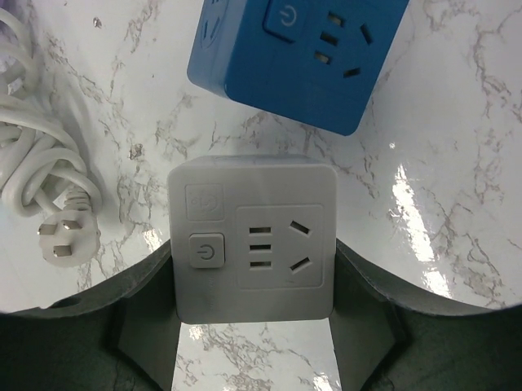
[request] left or right of the jaws: the power button at column 285, row 18
[reply] Right.
[request] How far off are the gripper fingertips from the blue adapter plug at column 302, row 60? Answer in cm.
[reply] 8.0 centimeters.
[request] The power button at column 285, row 18: how far in front of the fingers, along the direction the hand points? Answer in cm.
[reply] 2.4 centimeters.
